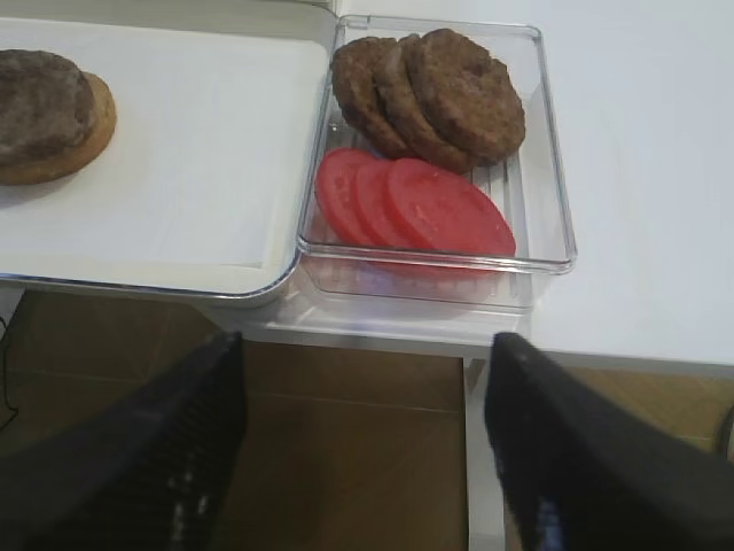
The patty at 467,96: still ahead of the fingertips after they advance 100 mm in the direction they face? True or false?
True.
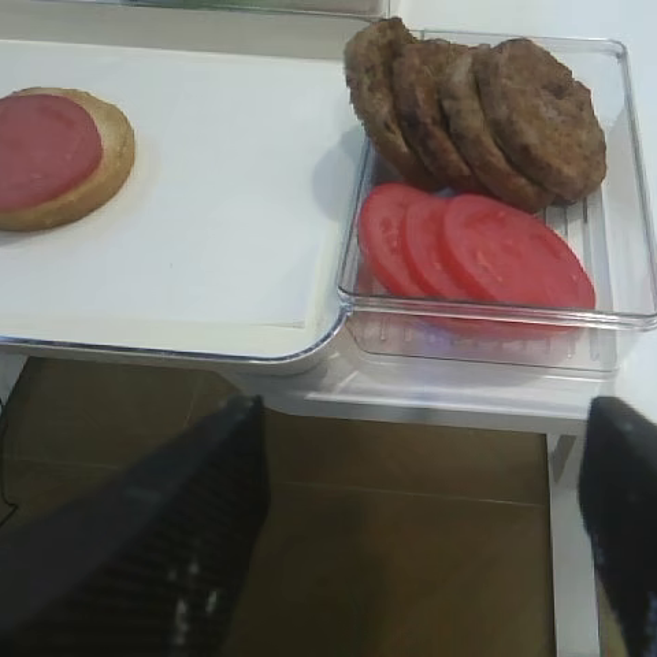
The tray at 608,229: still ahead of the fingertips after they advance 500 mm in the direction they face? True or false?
False.
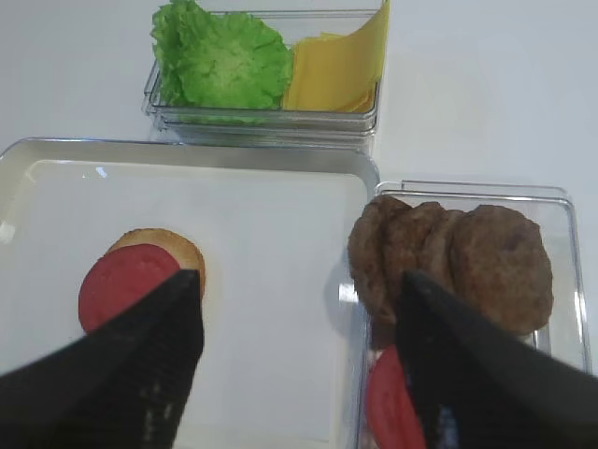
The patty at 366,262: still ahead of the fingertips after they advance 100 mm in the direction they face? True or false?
True.
